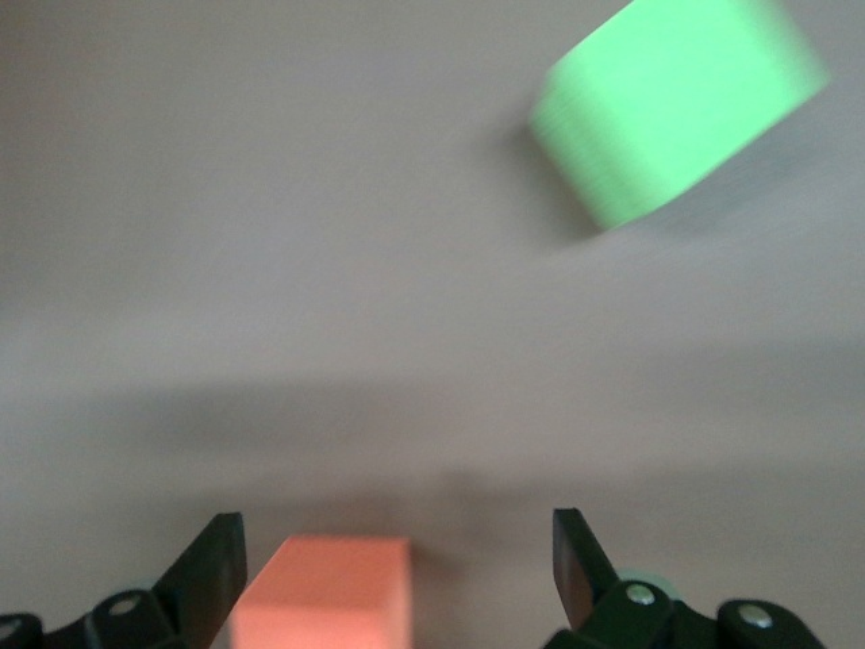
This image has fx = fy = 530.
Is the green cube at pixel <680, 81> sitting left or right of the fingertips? right
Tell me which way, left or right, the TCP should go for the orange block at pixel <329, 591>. left
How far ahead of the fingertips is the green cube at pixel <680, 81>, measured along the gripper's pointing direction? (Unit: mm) 24 mm
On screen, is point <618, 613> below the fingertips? yes
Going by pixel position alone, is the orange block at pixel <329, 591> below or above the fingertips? below
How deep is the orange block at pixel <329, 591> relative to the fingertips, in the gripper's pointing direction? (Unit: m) 0.032 m
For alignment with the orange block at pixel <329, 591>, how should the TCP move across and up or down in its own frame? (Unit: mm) left 30 mm / down 47 mm
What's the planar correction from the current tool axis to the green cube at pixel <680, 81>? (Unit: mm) right 92 mm / up 139 mm
